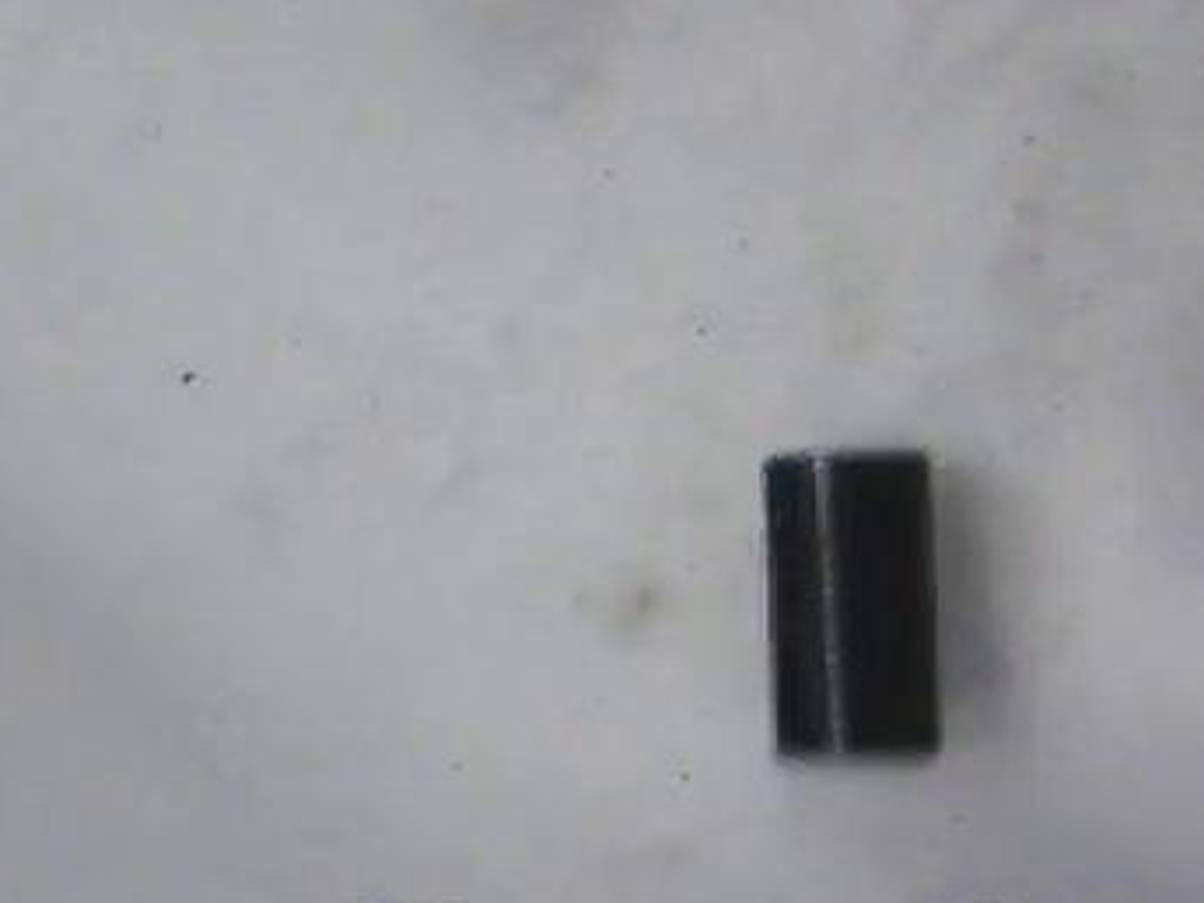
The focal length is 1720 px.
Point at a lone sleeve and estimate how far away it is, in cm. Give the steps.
Pixel: (845, 600)
Edges: (846, 454), (856, 755)
Apparent span = √((856 − 846)² + (755 − 454)²) = 301 px
Physical span ≈ 3.2 cm
Depth = focal length × physical span ÷ apparent span = 1720 × 3.2 ÷ 301 = 18.3 cm
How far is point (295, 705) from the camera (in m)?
0.220
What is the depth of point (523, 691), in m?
0.211
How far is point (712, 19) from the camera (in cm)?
19.4
